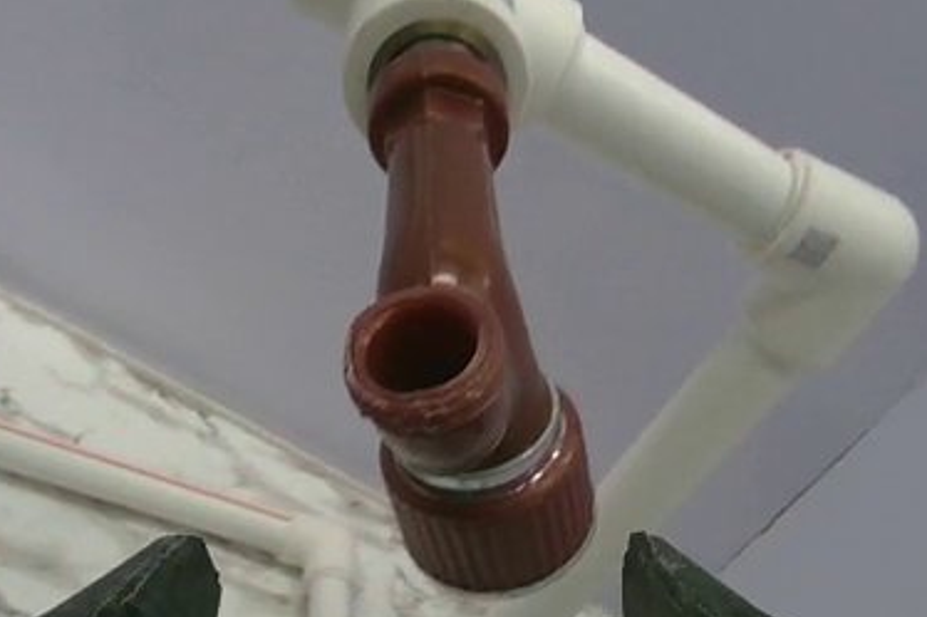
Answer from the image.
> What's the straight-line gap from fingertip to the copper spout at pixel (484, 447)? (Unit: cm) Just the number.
2.7
